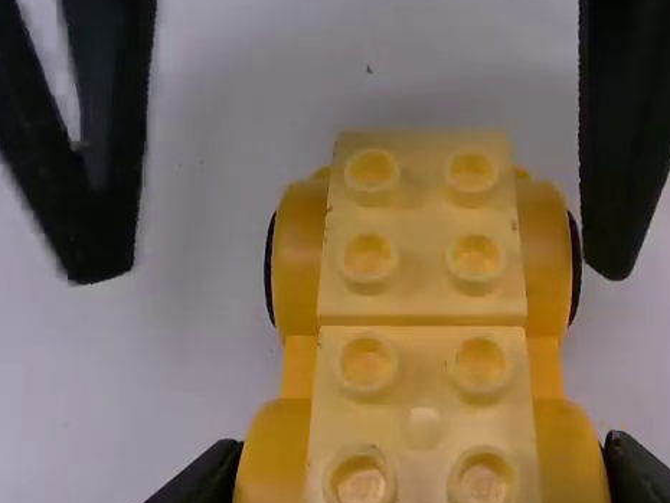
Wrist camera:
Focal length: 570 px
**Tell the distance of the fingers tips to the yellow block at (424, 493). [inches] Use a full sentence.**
The yellow block at (424, 493) is located 0.8 inches from the end effector's fingertips.

